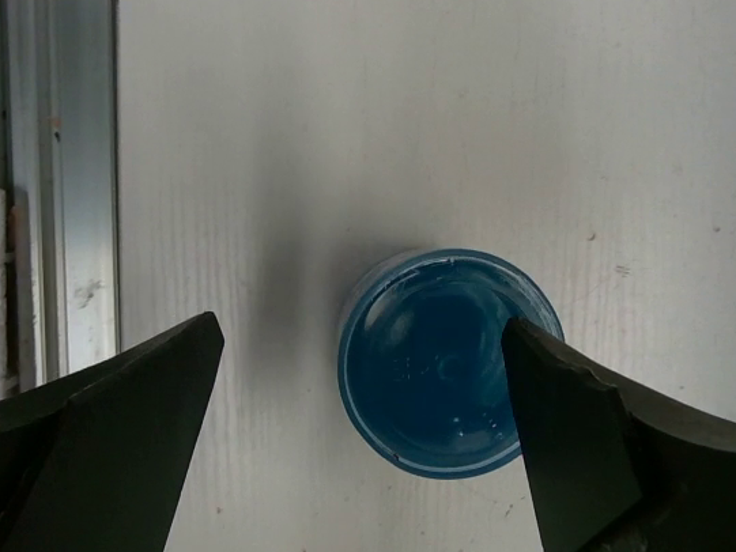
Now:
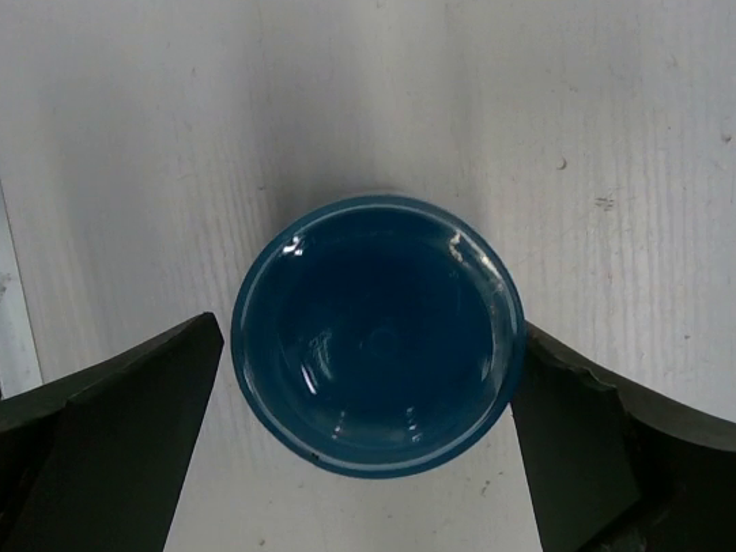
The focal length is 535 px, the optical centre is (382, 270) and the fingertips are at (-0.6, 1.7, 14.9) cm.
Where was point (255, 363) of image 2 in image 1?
[352, 377]
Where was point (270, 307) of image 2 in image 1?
[368, 333]
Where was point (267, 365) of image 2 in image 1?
[362, 378]
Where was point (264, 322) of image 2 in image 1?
[363, 345]
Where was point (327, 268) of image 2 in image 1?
[412, 305]
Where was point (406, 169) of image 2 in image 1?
[466, 228]
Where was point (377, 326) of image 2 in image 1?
[448, 354]
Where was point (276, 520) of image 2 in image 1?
[319, 532]
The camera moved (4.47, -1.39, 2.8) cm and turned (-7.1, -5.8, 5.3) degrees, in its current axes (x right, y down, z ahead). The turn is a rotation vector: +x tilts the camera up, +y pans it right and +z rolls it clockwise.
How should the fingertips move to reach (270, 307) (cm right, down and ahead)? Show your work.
Same point in image 1: (368, 333)
Lens distortion: small
Without the rotation = (368, 333) rotated by (7.1, 5.8, -5.3) degrees = (425, 265)
Parallax in x = 425 − 270 = 155 px
Pixels from centre = 425 − 382 = 43 px
Depth = (focal length × move right − pixels from centre × move ahead) ÷ parallax = (535 × 4.47 − 43 × 2.8) ÷ 155 = (2391.45 − 120.4) ÷ 155 = 2271.05 ÷ 155 = 14.7 cm
Right of the camera = (x − centre x) × depth ÷ focal length = (270 − 382) × 14.7 ÷ 535 = -3.1 cm
Down from the camera = (y − centre y) × depth ÷ focal length = (307 − 270) × 14.7 ÷ 535 = 1.0 cm
Offset = (right, down, depth) − fingertips = (-3.1, 1.0, 14.7) − (-0.6, 1.7, 14.9) = (-2.5, -0.7, -0.2) cm
Between the fingers? maybe
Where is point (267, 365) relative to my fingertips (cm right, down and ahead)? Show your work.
Same point in image 1: (362, 378)
Lens distortion: small
Without the rotation = (362, 378) rotated by (7.1, 5.8, -5.3) degrees = (423, 309)
Parallax in x = 423 − 267 = 156 px
Pixels from centre = 423 − 382 = 41 px
Depth = (focal length × move right − pixels from centre × move ahead) ÷ parallax = (535 × 4.47 − 41 × 2.8) ÷ 156 = (2391.45 − 114.8) ÷ 156 = 2276.65 ÷ 156 = 14.6 cm
Right of the camera = (x − centre x) × depth ÷ focal length = (267 − 382) × 14.6 ÷ 535 = -3.1 cm
Down from the camera = (y − centre y) × depth ÷ focal length = (365 − 270) × 14.6 ÷ 535 = 2.6 cm
Offset = (right, down, depth) − fingertips = (-3.1, 2.6, 14.6) − (-0.6, 1.7, 14.9) = (-2.5, 0.9, -0.3) cm
Between the fingers? maybe
